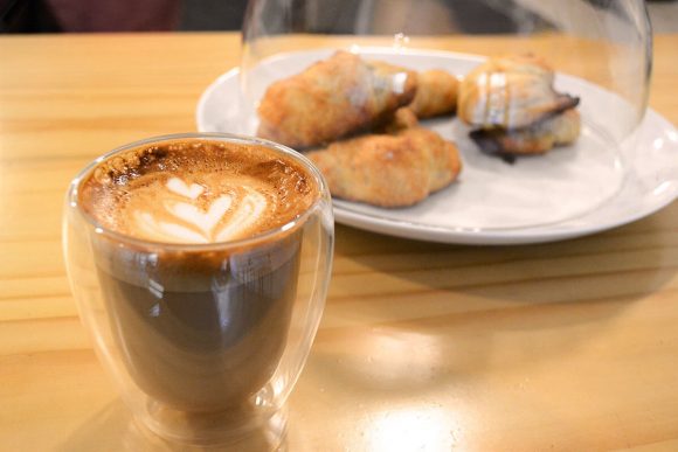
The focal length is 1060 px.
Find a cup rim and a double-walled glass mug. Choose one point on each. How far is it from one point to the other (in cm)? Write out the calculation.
Cup rim: pixel (213, 244), depth ≈ 31.0 cm
Double-walled glass mug: pixel (201, 278), depth ≈ 31.3 cm
Offset in the image plane ≈ 1.1 cm
Depth offset = 31.3 - 31.0 = 0.3 cm
Total distance = √(offset in the image plane² + depth offset²) = √(1.1² + 0.3²) = 1.1 cm
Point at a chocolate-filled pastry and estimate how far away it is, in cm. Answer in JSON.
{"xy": [333, 101], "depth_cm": 50.4}
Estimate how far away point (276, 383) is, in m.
0.36
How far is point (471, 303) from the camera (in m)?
0.42
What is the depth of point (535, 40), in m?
0.58
